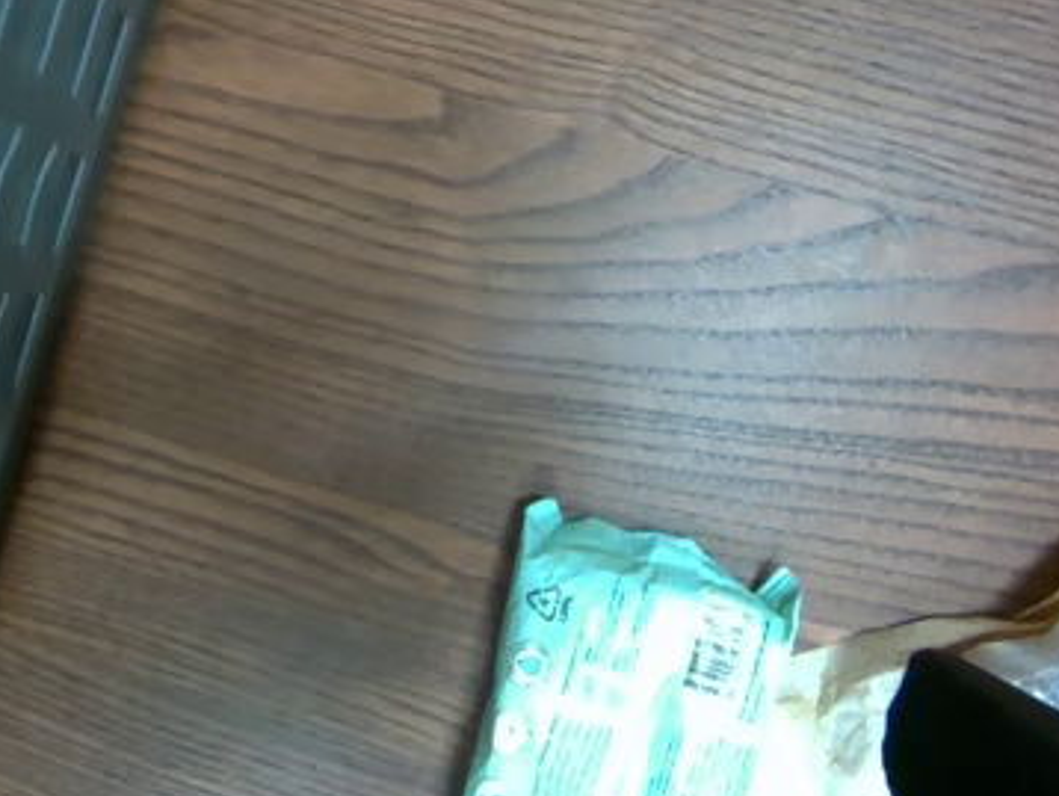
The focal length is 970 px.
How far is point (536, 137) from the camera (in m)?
0.279
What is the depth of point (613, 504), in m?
0.280
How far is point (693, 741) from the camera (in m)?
0.256
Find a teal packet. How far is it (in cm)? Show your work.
Pixel: (643, 649)
Endpoints: (495, 690), (757, 753)
Apparent size = √((757 - 495)² + (753 - 690)²) = 269 px
Actual size ≈ 7.1 cm
Depth = focal length × actual size / apparent size = 970 × 7.1 / 269 = 25.6 cm
